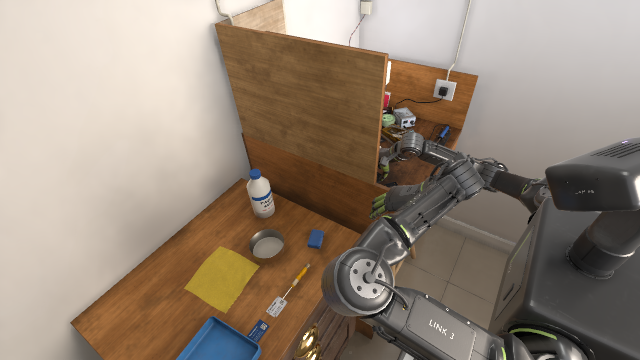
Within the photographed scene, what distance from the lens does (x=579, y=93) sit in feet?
3.861

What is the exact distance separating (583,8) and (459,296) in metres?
1.332

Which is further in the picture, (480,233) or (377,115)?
(480,233)

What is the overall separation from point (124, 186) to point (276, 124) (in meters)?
0.426

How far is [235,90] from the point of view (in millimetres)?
933

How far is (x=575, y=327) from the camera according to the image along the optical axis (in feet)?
1.516

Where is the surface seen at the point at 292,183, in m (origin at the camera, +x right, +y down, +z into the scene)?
(-0.093, 0.012, 1.065)

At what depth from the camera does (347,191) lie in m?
0.924

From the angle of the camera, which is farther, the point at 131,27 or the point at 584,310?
the point at 131,27

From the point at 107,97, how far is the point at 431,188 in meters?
0.700

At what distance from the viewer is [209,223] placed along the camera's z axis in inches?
39.46

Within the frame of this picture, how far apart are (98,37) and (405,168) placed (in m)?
1.038

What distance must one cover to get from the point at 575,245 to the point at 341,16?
3.926ft

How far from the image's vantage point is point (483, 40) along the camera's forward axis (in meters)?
1.248

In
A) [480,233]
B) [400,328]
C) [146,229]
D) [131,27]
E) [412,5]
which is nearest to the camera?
[400,328]

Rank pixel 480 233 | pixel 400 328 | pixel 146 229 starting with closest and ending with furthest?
pixel 400 328, pixel 146 229, pixel 480 233

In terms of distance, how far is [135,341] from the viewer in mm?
748

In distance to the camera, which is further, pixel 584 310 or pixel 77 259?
pixel 77 259

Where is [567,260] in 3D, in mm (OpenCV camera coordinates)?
(425, 138, 539)

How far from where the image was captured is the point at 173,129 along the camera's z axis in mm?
850

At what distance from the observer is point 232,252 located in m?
0.915

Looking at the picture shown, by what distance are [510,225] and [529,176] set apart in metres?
0.347

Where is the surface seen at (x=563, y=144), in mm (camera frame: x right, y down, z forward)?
(1018, -148, 1312)
